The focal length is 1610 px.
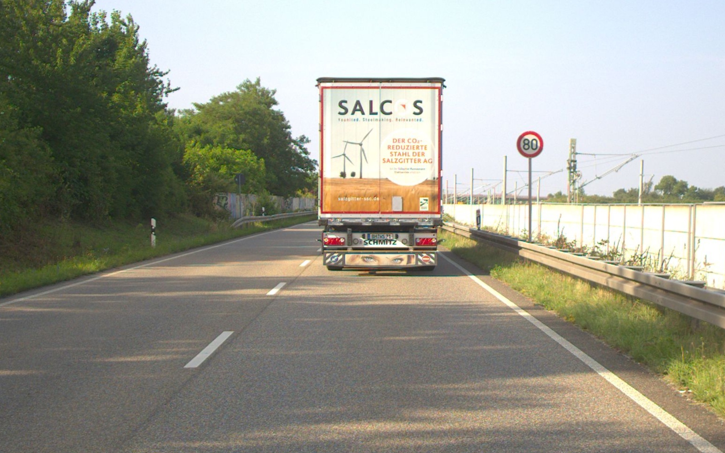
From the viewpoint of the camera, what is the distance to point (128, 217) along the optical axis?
214 ft

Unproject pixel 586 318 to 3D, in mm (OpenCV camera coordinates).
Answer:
(2857, 1167, 20549)

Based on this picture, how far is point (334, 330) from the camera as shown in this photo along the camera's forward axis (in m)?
19.4

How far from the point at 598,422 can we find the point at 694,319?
180 inches

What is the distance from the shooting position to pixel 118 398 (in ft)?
41.0

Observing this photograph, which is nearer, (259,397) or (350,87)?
(259,397)

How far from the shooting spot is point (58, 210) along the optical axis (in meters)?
50.9

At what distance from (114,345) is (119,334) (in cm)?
152

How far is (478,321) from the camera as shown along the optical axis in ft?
69.6

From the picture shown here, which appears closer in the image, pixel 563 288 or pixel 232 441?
pixel 232 441

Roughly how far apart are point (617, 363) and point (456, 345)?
7.77 ft

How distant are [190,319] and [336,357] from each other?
551cm

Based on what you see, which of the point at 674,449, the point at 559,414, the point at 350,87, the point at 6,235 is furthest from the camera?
the point at 6,235

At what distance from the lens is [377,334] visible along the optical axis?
62.5ft

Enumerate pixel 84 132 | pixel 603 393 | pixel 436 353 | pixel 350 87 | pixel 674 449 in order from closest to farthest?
pixel 674 449
pixel 603 393
pixel 436 353
pixel 350 87
pixel 84 132

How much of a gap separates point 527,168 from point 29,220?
15.4 meters

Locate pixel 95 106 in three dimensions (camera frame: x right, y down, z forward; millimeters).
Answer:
(-9061, -4053, 54888)

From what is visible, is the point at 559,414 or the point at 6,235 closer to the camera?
the point at 559,414

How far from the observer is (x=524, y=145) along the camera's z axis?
114 feet

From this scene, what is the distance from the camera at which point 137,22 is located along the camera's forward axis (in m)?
79.6

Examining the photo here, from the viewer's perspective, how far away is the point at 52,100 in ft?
177

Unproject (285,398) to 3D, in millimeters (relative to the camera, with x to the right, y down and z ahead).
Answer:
(-604, 1347, 12752)

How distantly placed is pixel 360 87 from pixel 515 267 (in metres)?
6.01
